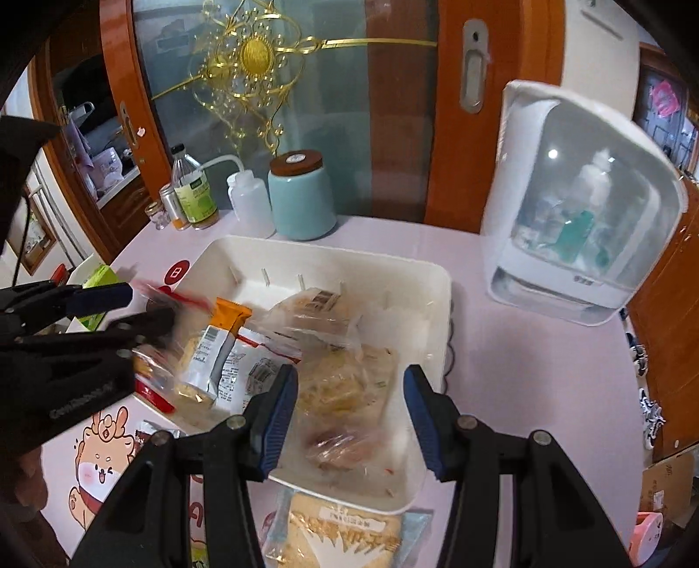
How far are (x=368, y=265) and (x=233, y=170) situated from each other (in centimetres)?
42.6

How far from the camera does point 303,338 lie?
0.275 m

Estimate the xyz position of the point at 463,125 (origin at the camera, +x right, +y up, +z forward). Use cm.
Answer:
(17.5, 27.1, 32.1)

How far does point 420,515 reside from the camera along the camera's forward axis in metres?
0.195

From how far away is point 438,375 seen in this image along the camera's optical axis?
0.206m

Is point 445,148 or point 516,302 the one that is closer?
point 516,302

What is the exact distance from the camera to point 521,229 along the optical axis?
0.811 ft

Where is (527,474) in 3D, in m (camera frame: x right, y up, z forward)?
(0.052, -0.051, 0.052)

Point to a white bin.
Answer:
[437,301]

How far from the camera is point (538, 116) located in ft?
0.507

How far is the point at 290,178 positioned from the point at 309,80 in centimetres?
18.8

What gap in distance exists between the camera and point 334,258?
0.312 metres

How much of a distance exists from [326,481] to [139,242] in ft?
2.236

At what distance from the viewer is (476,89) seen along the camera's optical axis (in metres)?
0.266

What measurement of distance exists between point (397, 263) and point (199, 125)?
527mm

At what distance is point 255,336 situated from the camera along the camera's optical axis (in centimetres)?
27.7

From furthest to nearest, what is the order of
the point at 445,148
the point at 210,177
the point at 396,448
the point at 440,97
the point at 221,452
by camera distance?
the point at 210,177 → the point at 445,148 → the point at 440,97 → the point at 396,448 → the point at 221,452

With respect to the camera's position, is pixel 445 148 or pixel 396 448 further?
pixel 445 148
